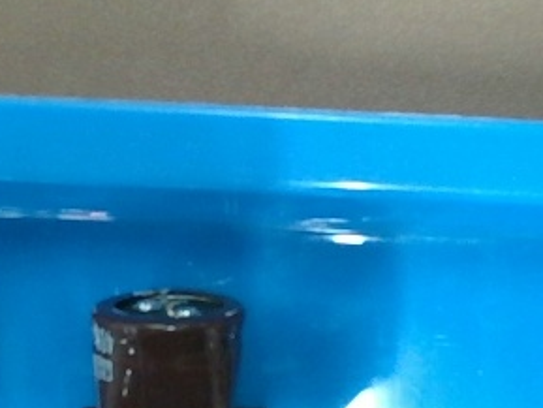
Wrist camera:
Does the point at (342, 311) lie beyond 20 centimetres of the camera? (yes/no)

no

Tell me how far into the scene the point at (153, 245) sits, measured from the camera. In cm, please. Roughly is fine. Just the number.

15

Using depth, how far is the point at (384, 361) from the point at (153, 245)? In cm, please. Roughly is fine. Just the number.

6

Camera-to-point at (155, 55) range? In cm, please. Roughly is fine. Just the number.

15

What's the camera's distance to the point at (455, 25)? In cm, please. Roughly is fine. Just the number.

16

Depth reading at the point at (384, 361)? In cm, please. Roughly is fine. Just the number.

16

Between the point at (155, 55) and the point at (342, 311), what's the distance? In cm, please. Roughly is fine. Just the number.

7

